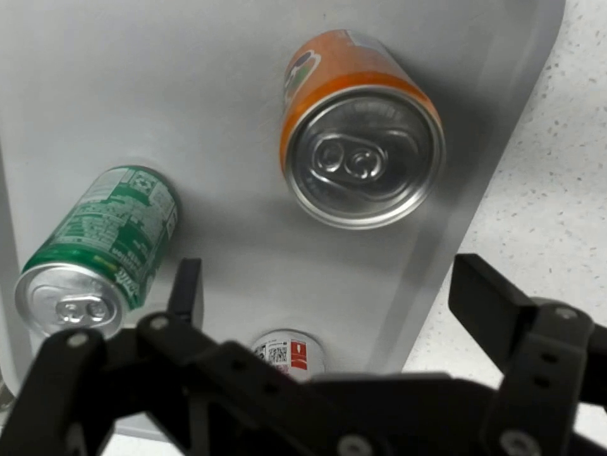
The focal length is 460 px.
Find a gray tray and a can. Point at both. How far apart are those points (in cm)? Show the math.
Gray tray: at (136, 81), depth ≈ 25.8 cm
Can: at (363, 149), depth ≈ 15.6 cm
Offset in the image plane ≈ 11.4 cm
Depth offset = 25.8 - 15.6 = 10.2 cm
Total distance = √(offset in the image plane² + depth offset²) = √(11.4² + 10.2²) = 15.3 cm
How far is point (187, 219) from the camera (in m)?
0.301
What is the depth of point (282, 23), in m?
0.235
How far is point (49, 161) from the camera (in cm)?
28.9
